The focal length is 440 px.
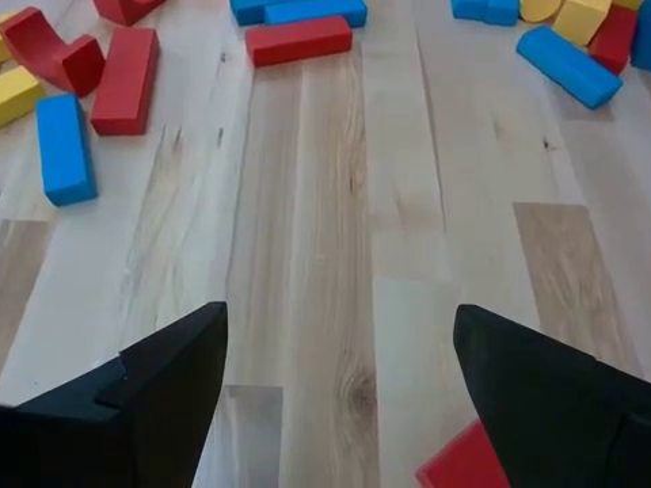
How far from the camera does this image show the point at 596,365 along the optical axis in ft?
0.24

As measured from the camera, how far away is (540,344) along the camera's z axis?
0.08m

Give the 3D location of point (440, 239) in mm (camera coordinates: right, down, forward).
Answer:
(65, -3, 253)

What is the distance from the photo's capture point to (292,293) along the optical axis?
228mm

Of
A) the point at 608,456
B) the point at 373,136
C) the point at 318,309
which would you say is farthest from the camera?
the point at 373,136

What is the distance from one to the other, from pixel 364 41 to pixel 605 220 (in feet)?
0.69

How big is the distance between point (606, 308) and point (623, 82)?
19.7cm

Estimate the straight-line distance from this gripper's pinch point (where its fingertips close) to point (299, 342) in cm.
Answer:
11.1

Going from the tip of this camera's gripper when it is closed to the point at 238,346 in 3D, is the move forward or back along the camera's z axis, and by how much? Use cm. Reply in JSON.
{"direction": "forward", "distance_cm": 10.2}

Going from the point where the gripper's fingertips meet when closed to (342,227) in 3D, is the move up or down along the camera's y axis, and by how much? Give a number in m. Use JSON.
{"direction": "up", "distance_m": 0.030}

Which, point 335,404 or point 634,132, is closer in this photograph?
point 335,404

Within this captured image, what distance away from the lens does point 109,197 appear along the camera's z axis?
0.25 meters

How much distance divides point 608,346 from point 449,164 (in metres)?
0.13

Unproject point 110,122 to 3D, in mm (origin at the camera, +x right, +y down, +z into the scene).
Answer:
(-132, -74, 263)

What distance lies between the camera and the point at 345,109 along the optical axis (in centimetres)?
30.0

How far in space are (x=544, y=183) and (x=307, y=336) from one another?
18.0cm

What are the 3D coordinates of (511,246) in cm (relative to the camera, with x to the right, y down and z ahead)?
(10.6, 0.1, 25.5)

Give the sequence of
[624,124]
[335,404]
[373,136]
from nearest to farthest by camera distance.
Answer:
[335,404] < [373,136] < [624,124]

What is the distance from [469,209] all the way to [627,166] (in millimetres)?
118

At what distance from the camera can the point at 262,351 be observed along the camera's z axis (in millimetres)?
211

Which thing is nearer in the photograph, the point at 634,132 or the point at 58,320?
the point at 58,320

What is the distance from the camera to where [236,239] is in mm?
242

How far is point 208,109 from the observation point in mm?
290

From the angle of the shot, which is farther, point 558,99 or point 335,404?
point 558,99

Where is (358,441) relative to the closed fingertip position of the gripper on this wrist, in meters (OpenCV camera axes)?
(0.010, 0.068, 0.085)

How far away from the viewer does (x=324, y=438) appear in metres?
0.19

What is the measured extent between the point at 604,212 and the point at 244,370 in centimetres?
23.2
